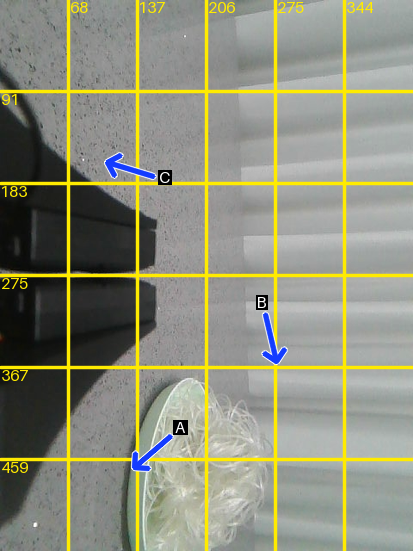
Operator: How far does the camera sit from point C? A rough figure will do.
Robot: Approximately 34cm.
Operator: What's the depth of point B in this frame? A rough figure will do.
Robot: It's about 81cm away.
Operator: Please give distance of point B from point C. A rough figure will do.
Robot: About 56cm.
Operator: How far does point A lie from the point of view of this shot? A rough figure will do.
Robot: 35cm, roughly.
